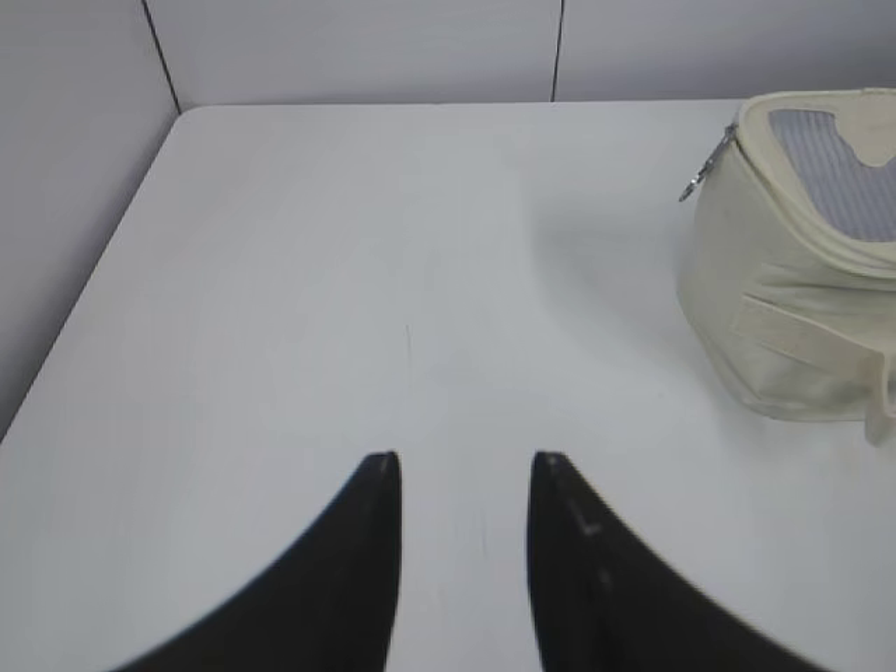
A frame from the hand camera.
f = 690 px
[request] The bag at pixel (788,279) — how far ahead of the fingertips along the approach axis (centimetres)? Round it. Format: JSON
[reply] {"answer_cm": 25}
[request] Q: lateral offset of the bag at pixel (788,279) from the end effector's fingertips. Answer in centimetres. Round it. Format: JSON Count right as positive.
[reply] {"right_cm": 18}
